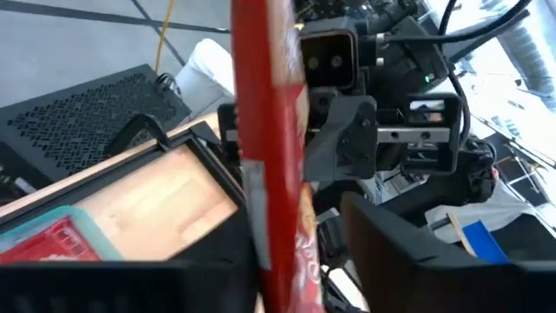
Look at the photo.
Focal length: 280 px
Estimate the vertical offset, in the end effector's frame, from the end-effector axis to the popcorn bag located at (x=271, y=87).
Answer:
Up: 5.0 cm
